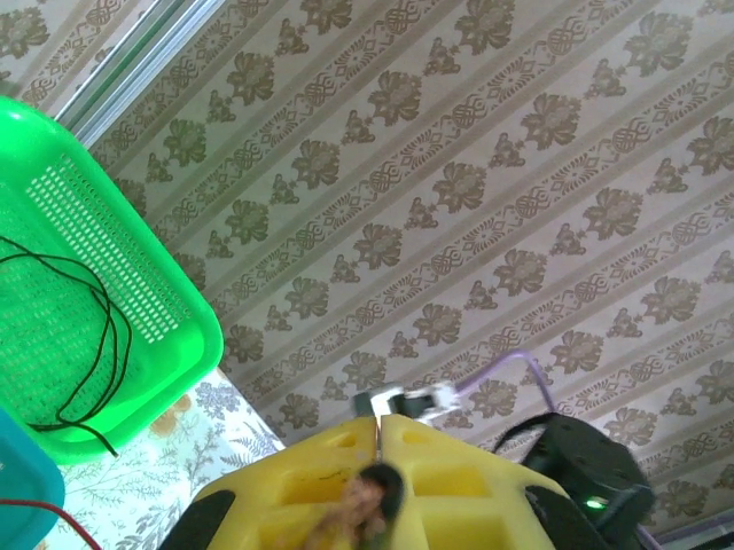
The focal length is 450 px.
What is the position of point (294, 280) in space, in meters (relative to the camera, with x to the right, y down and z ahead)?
(-0.113, 0.007, 0.660)

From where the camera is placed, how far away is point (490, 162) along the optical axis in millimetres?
569

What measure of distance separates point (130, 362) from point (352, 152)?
38.1 centimetres

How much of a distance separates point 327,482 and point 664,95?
61.4 cm

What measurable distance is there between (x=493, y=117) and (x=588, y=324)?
1.001ft

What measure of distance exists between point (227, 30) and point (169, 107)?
134mm

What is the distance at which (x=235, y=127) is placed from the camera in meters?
0.612

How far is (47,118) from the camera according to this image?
0.512 metres

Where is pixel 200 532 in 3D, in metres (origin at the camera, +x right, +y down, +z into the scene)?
(-0.022, 0.032, 0.056)

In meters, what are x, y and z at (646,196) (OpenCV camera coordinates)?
(0.341, -0.098, 0.549)

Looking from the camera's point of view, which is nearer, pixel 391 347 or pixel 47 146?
pixel 47 146

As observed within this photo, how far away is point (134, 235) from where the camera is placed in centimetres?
54.0

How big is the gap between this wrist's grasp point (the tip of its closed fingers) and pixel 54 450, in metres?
0.338

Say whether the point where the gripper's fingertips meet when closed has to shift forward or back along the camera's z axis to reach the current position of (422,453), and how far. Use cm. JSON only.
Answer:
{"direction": "back", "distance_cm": 2.0}

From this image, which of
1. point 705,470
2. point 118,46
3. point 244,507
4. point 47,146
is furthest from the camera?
point 705,470

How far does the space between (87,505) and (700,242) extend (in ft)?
2.412

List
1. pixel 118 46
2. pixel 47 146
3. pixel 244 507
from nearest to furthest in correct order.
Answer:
pixel 244 507 < pixel 47 146 < pixel 118 46

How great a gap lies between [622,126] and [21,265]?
0.708 meters

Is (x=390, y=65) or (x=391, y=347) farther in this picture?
(x=391, y=347)

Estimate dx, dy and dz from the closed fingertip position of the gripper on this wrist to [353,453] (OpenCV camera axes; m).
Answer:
(-0.005, -0.005, -0.019)

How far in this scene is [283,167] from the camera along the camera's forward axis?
616mm

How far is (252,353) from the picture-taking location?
707 millimetres

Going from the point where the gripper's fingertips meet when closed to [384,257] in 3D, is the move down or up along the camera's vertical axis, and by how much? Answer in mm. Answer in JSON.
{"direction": "up", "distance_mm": 60}

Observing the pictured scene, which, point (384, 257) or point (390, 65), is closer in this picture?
point (390, 65)

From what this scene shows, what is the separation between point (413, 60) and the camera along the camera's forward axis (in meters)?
0.551

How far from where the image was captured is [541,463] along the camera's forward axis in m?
0.260

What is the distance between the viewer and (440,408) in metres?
0.296
